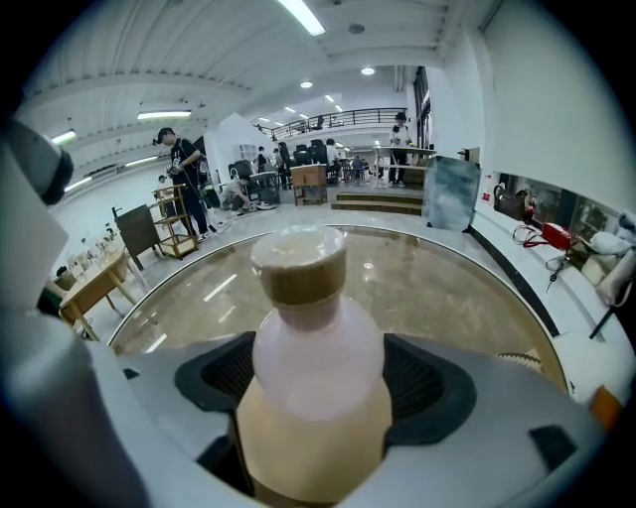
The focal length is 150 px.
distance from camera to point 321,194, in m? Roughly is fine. roughly 2.73 m
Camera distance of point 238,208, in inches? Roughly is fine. roughly 121 in
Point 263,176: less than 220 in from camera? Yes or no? yes
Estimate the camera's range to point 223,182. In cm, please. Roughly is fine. roughly 355 cm
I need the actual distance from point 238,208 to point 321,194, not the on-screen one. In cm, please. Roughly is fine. roughly 189 cm
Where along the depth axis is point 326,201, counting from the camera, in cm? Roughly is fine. roughly 294 cm
